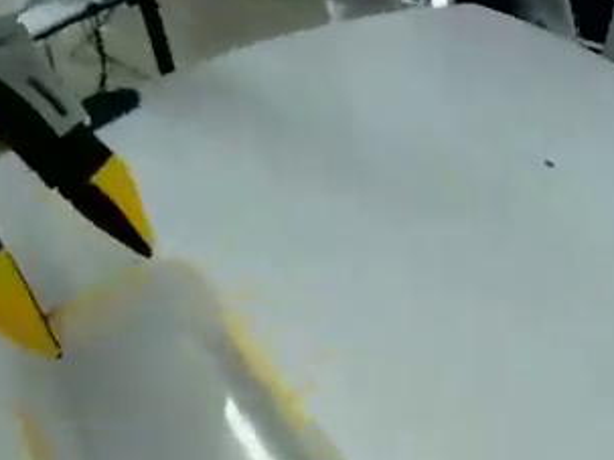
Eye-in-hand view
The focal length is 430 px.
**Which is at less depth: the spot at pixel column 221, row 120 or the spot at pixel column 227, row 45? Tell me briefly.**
Should be the spot at pixel column 221, row 120.

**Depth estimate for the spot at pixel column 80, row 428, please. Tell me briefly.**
213 mm, roughly.

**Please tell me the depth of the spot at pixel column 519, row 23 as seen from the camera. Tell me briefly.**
Roughly 840 mm from the viewpoint.

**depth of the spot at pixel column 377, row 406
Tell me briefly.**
224 mm.

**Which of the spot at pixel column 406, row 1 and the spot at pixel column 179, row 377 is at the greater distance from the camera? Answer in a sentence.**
The spot at pixel column 406, row 1 is the farther one.

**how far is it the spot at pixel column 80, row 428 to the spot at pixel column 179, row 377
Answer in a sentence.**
They're about 73 mm apart.

